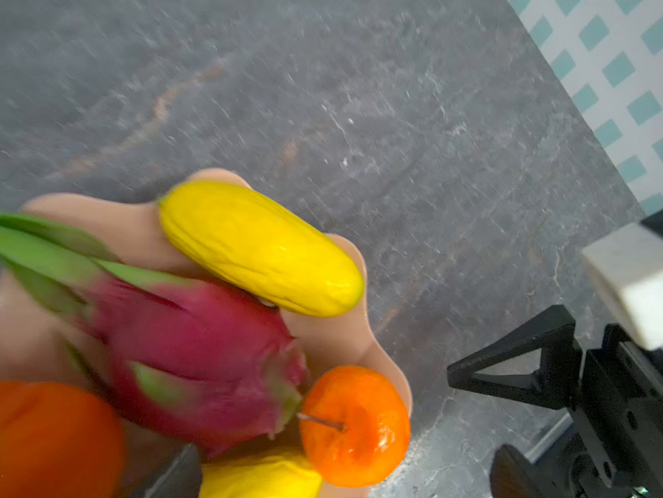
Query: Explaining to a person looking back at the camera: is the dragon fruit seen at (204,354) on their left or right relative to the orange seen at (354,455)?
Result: Right
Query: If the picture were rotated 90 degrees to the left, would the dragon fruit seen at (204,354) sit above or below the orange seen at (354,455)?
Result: Below
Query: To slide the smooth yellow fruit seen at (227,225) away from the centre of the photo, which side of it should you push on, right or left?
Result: Right
